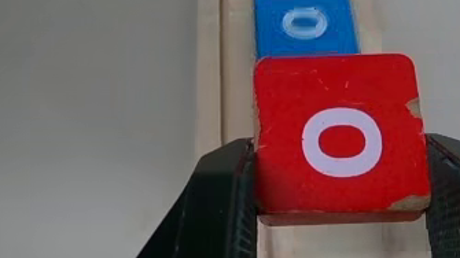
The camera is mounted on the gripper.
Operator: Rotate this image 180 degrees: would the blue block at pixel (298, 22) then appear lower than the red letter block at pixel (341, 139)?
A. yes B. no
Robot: A. yes
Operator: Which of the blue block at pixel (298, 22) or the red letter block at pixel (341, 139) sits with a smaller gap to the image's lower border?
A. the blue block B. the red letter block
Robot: B. the red letter block
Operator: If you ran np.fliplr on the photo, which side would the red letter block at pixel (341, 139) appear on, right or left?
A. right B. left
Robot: B. left
